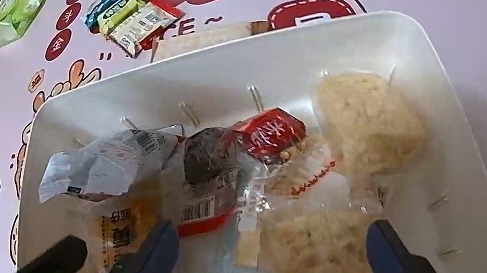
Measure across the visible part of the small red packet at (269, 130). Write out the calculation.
Physical span ≈ 3.9 cm
Endpoints: (245, 152), (289, 114)
Span in pixels = sqrt((289 - 245)^2 + (152 - 114)^2) = 58 px
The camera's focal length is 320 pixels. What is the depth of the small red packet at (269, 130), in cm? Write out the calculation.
Depth = focal length * physical span / span in pixels = 320 * 3.9 / 58 = 21.5 cm
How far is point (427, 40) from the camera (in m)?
0.178
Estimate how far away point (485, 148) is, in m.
0.230
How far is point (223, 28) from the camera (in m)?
0.316
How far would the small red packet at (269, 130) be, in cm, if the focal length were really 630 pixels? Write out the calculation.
Depth = focal length * physical span / span in pixels = 630 * 3.9 / 58 = 42.4 cm
